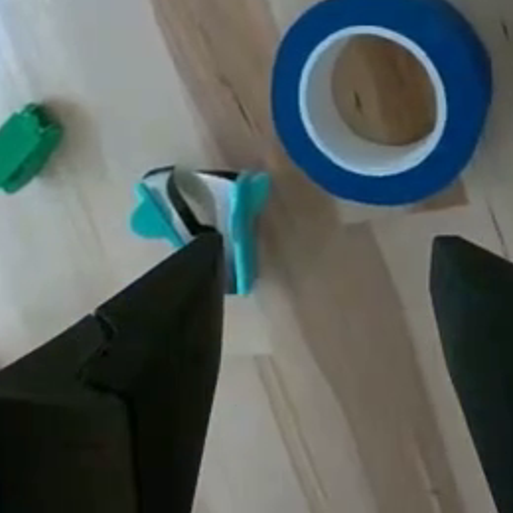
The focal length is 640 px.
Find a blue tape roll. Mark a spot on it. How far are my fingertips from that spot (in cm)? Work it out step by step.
Where the fingertips would meet: at (332, 276), depth ≈ 11.0 cm
Blue tape roll: at (389, 176), depth ≈ 18.5 cm
Ahead = object depth − fingertip depth = 18.5 − 11.0 = 7.5 cm
Right of the fingertips ≈ 2.4 cm
Down from the fingertips ≈ -1.6 cm
Total distance = √(ahead² + right² + down²) = √(7.5² + 2.4² + (-1.6)²) = 8.0 cm
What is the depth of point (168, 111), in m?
0.24
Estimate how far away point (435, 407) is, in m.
0.23
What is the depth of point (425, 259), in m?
0.21
